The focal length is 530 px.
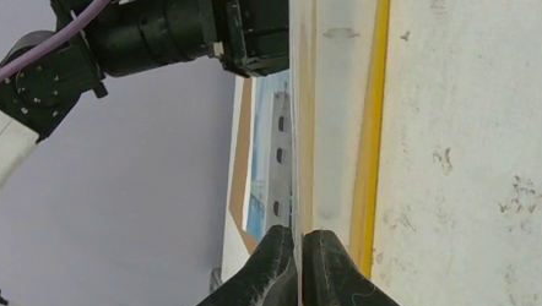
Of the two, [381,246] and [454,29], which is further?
[381,246]

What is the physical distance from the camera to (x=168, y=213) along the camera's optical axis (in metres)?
0.861

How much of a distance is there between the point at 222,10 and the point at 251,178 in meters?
0.326

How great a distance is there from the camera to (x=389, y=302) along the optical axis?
8.8 cm

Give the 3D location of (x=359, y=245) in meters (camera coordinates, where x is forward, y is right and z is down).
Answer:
(0.411, 0.070, 0.073)

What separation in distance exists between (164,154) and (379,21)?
51.3 cm

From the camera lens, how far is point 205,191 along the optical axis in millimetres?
869

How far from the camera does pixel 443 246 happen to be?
317 mm

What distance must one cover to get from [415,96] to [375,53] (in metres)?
0.063

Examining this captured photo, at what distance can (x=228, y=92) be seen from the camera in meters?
0.837

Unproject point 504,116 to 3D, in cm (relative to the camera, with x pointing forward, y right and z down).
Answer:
(27.0, 12.2, -1.9)

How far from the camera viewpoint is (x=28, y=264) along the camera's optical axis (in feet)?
2.679

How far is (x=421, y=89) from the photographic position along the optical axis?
345mm

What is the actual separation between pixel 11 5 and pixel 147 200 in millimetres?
326

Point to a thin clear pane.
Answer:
[302, 66]

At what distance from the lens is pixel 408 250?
0.353 m

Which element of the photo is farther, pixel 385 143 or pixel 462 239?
pixel 385 143

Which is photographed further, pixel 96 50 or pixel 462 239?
pixel 96 50
